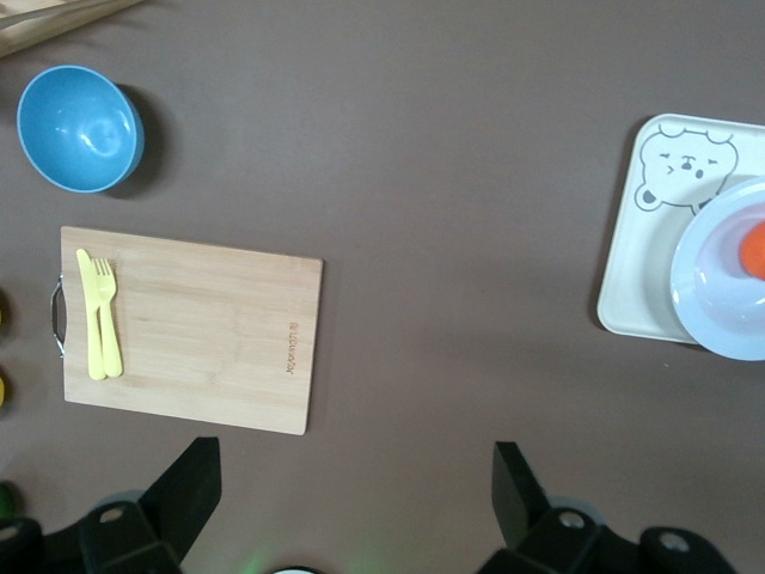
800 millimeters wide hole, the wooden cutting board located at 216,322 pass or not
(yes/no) yes
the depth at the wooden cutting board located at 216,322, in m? Around 0.591 meters.
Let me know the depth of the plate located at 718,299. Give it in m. Approximately 0.578 meters.
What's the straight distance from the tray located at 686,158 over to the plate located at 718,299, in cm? It's about 18.2 centimeters.
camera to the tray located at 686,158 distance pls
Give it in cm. Depth: 54.8 centimeters.
